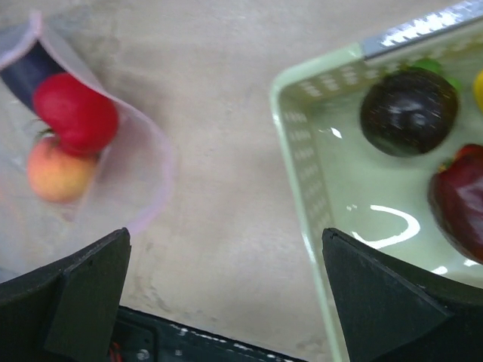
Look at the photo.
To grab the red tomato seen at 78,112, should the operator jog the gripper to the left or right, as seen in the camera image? Left
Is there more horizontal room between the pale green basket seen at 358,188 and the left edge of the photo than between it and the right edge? Yes
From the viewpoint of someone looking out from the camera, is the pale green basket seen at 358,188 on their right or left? Right
